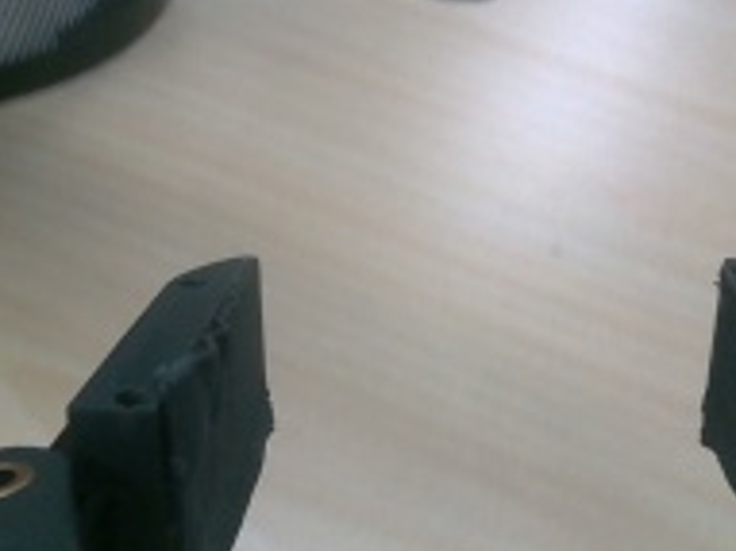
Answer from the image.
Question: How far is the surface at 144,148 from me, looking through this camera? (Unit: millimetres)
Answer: 285 millimetres

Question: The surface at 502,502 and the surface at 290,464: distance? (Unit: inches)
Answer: 2.1 inches

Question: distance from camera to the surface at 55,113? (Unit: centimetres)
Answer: 29.2 centimetres

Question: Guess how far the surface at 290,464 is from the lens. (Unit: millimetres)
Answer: 215 millimetres

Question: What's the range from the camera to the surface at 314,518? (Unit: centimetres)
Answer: 20.6 centimetres

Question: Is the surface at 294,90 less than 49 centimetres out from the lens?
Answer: Yes

